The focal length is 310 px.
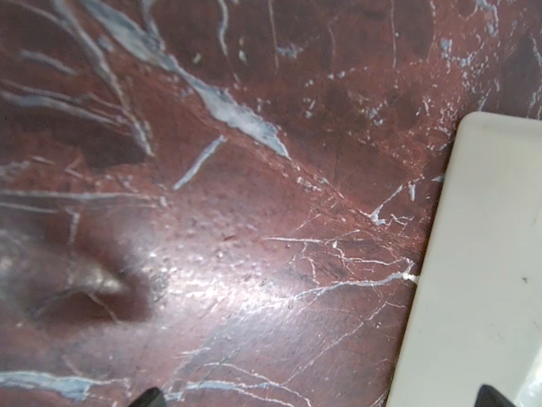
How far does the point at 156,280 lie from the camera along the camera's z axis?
113 millimetres

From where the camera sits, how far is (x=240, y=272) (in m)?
0.124

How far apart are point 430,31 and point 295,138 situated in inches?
2.60

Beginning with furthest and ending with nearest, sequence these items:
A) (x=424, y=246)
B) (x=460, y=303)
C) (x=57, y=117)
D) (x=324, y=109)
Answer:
(x=424, y=246)
(x=460, y=303)
(x=324, y=109)
(x=57, y=117)

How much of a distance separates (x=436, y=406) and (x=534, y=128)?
142mm

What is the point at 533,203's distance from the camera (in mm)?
106

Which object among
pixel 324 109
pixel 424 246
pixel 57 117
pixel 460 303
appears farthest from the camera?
pixel 424 246

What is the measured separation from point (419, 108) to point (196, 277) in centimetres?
11.0

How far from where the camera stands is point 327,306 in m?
0.147

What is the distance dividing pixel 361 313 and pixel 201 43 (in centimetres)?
13.4

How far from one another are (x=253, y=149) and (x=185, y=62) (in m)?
0.030

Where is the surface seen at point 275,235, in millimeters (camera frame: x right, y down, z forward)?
(3, 12, 123)

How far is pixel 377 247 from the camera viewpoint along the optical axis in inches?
5.75

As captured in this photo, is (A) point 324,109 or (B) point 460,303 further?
(B) point 460,303

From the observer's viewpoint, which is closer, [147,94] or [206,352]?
[147,94]

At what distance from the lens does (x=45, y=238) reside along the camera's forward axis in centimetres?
9.8

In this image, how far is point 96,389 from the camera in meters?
0.119

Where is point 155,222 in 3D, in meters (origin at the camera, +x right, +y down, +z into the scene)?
(-0.036, 0.006, 0.106)

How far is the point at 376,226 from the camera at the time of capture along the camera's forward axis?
0.462 ft

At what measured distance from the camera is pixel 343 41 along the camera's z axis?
4.20 inches

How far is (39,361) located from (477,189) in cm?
17.3

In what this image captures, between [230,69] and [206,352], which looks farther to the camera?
[206,352]

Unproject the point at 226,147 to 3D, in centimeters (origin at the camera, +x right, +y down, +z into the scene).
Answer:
(-1.4, -1.7, 10.6)
